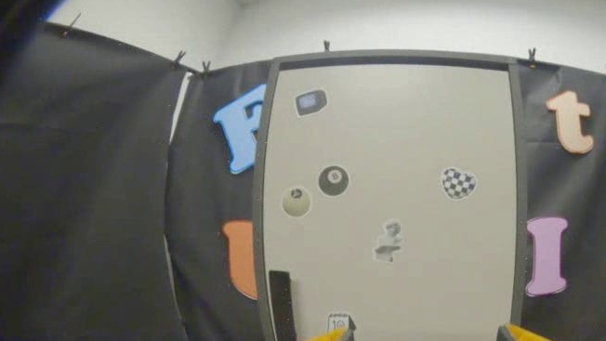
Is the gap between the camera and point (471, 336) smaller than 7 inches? No.
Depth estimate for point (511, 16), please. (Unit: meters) I'd say 1.042 meters.
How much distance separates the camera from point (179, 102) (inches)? Roughly 52.2 inches from the viewpoint.
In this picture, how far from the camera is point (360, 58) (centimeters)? Point (360, 58) sits about 42.9 centimeters away.
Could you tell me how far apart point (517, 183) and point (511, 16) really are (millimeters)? Straight line: 1319 millimeters.
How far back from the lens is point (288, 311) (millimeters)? 379 millimeters, roughly.
